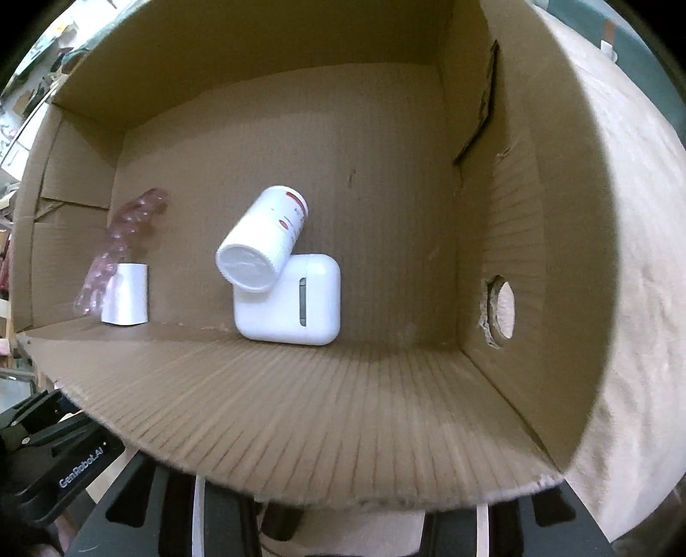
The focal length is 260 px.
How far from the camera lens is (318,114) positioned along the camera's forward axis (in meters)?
0.12

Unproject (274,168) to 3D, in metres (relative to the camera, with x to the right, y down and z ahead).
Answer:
(-0.036, -0.070, 0.128)

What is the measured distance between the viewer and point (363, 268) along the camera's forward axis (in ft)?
0.41

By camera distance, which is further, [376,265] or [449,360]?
[376,265]

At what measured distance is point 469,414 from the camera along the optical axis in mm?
60

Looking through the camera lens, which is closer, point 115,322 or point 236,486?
point 236,486

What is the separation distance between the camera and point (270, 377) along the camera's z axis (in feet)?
0.28

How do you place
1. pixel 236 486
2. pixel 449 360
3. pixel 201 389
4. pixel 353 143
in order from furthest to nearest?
pixel 353 143
pixel 449 360
pixel 201 389
pixel 236 486

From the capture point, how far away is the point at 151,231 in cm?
14.1

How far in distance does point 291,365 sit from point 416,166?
110 mm

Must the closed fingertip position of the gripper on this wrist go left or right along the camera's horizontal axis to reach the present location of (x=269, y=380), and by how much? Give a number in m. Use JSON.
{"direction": "left", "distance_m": 0.025}

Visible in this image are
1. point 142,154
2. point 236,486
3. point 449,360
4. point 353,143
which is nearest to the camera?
point 236,486

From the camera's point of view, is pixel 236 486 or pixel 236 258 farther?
pixel 236 258

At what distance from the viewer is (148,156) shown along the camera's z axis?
0.14m

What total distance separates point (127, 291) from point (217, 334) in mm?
69

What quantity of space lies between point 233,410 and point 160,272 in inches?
4.87

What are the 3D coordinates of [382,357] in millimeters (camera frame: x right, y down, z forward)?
(17, 25, 105)

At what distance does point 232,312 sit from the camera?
0.13m

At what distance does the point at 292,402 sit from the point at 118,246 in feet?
0.48

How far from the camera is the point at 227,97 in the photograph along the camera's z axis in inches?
5.02

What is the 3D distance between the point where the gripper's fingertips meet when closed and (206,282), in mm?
89

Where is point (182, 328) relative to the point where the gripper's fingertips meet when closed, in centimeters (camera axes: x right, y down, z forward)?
(-9.4, -1.8, 0.5)

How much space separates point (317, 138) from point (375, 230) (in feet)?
0.20

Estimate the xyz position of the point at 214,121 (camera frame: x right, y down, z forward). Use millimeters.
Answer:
(-83, -116, 130)

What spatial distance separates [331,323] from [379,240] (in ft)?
0.15

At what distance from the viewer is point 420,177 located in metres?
0.12
